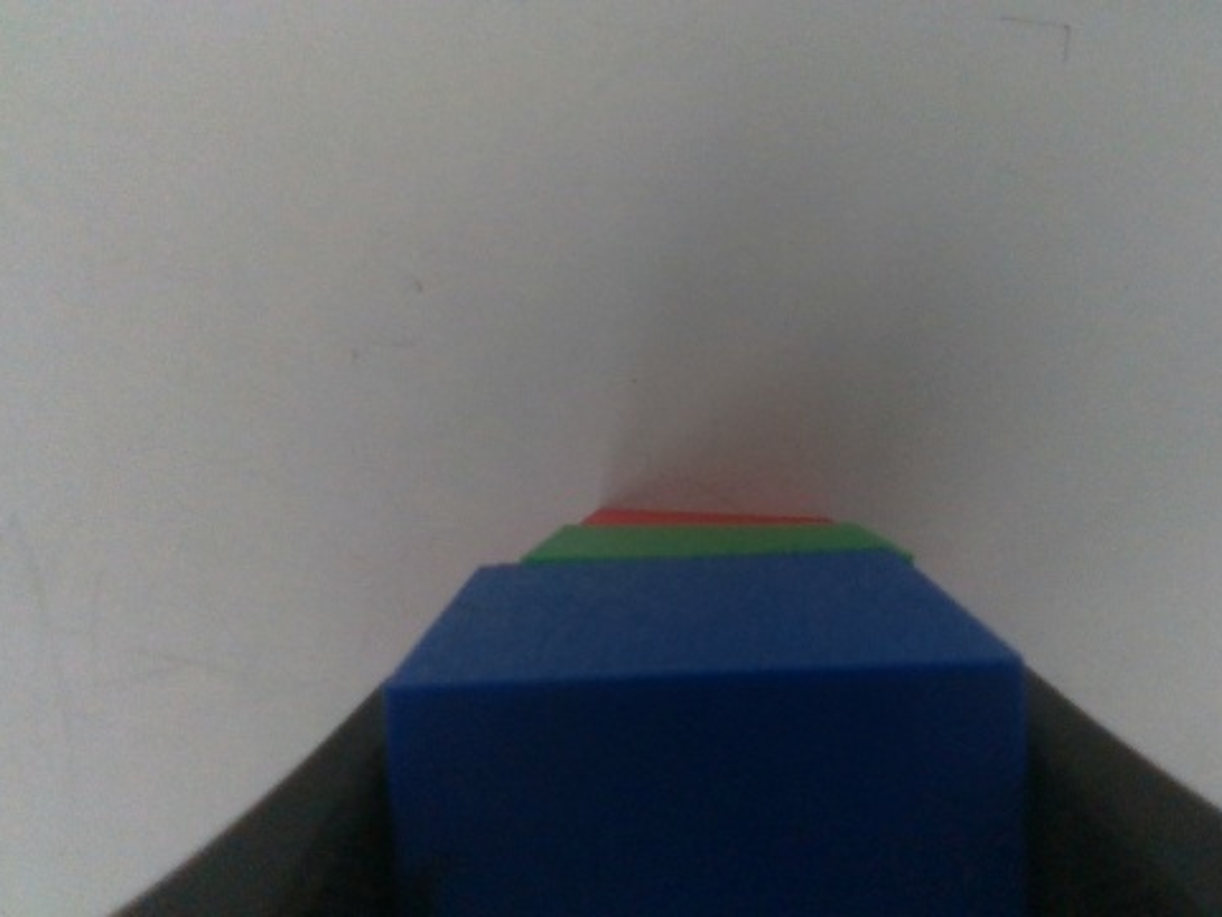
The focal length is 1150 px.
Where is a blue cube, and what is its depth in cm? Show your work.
Position in the image: (709, 734)
Opposite edges: (388, 733), (1022, 733)
Span in the image = 1022 - 388 = 634 px
Actual span: about 5.5 cm
Depth = focal length * actual span / span in the image = 1150 * 5.5 / 634 = 10.0 cm
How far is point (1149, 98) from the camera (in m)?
0.250
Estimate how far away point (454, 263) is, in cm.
24.1
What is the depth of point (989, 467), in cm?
24.7
